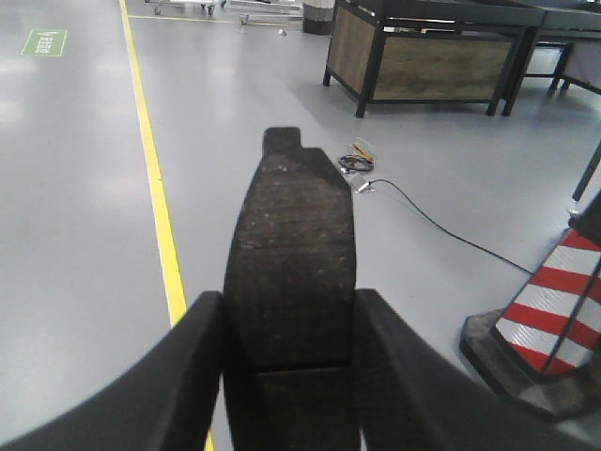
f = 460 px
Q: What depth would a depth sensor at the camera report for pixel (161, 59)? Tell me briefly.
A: Depth: 361 cm.
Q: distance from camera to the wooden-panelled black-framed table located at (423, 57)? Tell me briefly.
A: It's 300 cm away.
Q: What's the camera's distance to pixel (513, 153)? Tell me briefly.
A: The camera is 287 cm from pixel (513, 153).
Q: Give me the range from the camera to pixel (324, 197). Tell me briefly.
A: Pixel (324, 197) sits about 12 cm away.
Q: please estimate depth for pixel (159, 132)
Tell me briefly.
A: 253 cm from the camera.
